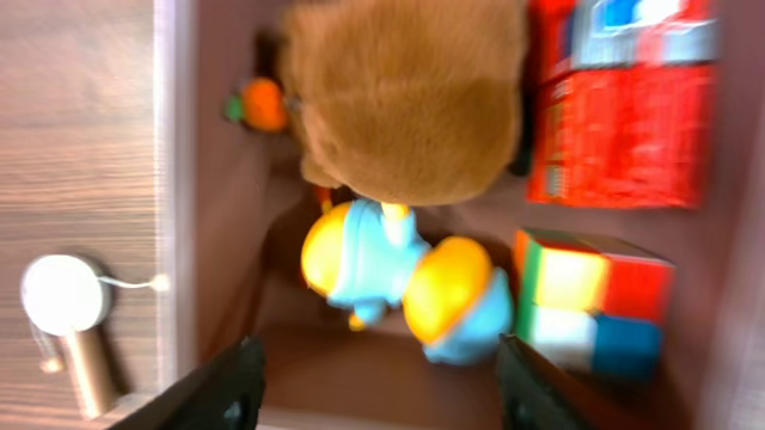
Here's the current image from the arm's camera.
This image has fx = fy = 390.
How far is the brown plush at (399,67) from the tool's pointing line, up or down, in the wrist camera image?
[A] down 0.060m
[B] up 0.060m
[B] up 0.060m
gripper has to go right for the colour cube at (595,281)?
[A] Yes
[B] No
[A] Yes
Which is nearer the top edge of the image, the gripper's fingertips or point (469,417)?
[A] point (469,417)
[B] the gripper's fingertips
[B] the gripper's fingertips
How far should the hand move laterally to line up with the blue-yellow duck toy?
Left 0.003m
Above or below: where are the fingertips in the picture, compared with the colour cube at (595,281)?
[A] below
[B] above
[A] below
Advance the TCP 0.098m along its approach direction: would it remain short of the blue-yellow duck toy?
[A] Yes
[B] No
[B] No
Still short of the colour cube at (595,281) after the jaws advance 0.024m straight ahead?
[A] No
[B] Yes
[B] Yes
